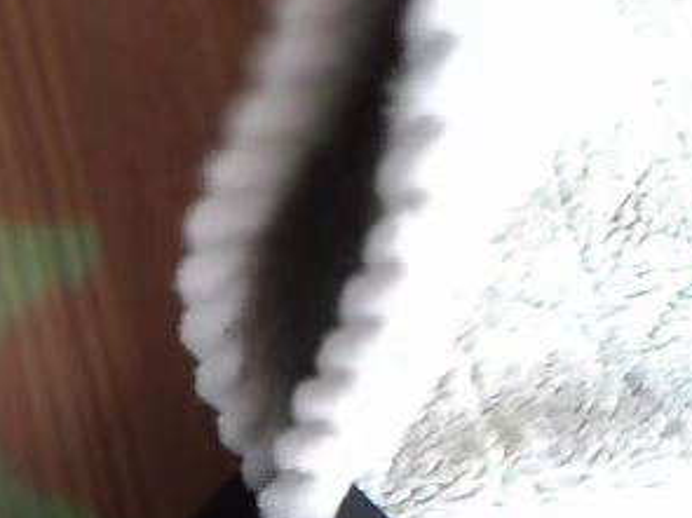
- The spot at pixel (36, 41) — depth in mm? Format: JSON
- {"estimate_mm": 137}
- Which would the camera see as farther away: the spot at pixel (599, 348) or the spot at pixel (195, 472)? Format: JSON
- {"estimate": "spot at pixel (599, 348)"}
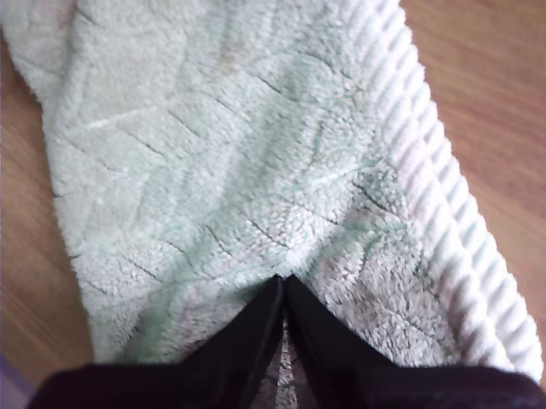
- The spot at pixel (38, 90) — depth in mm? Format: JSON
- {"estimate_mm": 151}
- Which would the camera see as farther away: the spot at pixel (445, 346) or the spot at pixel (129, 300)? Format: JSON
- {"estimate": "spot at pixel (129, 300)"}
